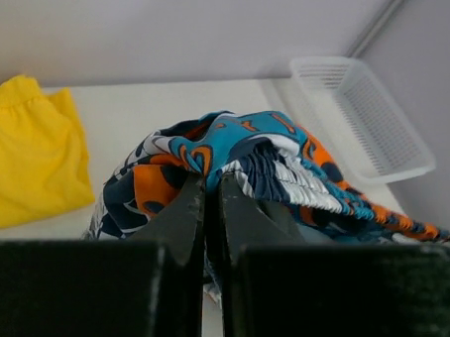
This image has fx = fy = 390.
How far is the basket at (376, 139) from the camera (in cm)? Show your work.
Physical size ≈ 35.4 cm
Opposite edges: (315, 56), (402, 179)
Apparent size = √((402 − 315)² + (179 − 56)²) = 151 px
Depth = focal length × physical size / apparent size = 390 × 35.4 / 151 = 91.4 cm
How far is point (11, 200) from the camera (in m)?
0.599
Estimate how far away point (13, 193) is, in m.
0.601
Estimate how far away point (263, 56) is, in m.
0.959
